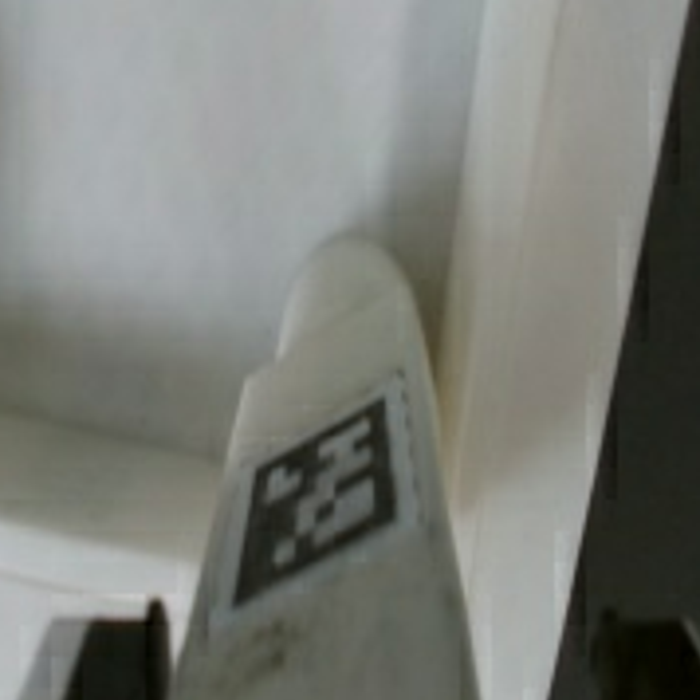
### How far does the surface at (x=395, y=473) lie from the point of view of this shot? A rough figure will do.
~0.08 m

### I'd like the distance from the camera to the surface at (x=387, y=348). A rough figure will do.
~0.10 m

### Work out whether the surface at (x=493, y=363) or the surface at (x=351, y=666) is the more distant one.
the surface at (x=493, y=363)

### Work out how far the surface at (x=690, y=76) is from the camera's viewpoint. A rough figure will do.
~0.13 m

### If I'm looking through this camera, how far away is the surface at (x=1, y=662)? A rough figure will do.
~0.13 m

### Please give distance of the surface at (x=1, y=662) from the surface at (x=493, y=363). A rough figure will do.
~0.10 m

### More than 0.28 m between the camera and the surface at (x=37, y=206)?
nope

